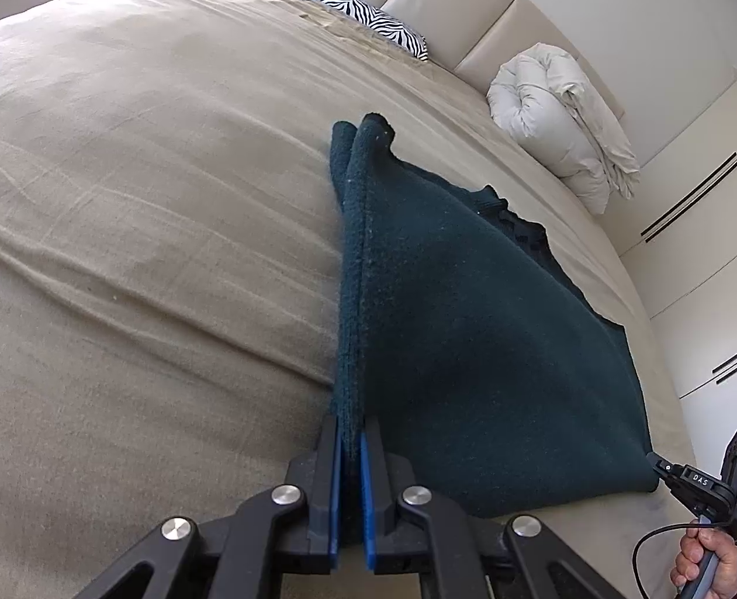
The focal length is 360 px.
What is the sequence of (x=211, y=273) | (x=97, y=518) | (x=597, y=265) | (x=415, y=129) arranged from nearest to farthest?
1. (x=97, y=518)
2. (x=211, y=273)
3. (x=415, y=129)
4. (x=597, y=265)

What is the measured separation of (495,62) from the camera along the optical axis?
1361 millimetres

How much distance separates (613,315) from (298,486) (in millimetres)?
691

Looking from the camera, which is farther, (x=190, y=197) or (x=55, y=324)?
(x=190, y=197)

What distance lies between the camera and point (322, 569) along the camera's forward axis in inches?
2.38

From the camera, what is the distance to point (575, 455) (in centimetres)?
20.4

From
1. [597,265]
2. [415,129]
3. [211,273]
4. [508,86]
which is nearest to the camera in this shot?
[211,273]

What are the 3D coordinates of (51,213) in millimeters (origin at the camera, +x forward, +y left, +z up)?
(92, 117, 36)

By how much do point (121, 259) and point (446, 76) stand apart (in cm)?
149.5

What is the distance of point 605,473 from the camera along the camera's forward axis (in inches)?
8.73

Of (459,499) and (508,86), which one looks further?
(508,86)

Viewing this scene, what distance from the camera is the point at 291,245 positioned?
15.6 cm

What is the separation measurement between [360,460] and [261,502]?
3.7cm

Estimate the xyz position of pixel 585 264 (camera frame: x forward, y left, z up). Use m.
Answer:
(0.618, -0.431, 0.078)

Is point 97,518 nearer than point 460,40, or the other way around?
point 97,518

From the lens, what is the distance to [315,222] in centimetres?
17.7

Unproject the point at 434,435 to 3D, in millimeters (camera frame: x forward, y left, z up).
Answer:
(143, -29, -57)

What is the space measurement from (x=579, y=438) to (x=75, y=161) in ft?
1.133

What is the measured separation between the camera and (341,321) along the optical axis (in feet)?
0.456

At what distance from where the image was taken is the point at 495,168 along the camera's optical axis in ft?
1.871

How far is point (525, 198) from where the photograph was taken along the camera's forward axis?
583mm

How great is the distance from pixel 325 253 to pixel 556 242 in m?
0.506

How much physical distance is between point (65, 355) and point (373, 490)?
0.314 feet
